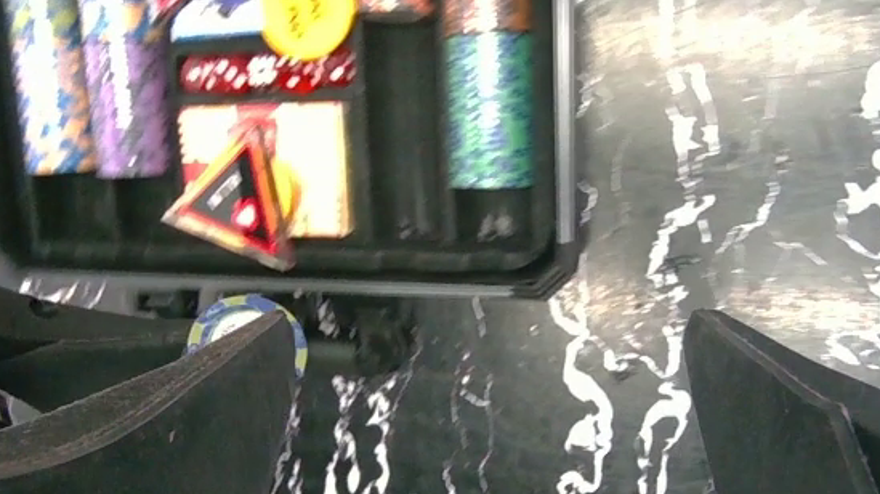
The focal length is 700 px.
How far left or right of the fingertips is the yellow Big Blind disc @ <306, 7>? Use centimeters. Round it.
left: 8 centimeters
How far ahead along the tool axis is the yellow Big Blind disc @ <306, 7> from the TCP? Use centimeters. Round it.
~22 centimeters
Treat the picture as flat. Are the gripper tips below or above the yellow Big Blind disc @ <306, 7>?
below
